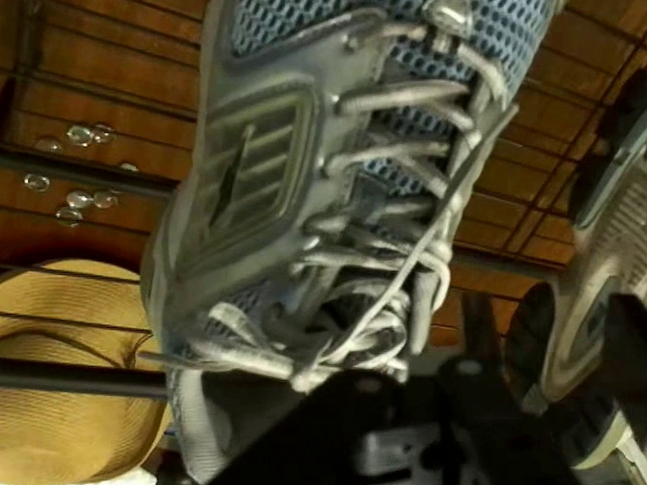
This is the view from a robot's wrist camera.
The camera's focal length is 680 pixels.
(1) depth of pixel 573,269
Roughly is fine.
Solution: approx. 328 mm
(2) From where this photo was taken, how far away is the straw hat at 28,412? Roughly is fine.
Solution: approx. 675 mm
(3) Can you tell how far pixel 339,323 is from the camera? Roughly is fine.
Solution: approx. 199 mm
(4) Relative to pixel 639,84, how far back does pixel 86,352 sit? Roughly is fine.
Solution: approx. 422 mm
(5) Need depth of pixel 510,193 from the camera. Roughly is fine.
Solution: approx. 684 mm
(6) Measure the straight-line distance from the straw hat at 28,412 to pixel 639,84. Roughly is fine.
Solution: approx. 611 mm
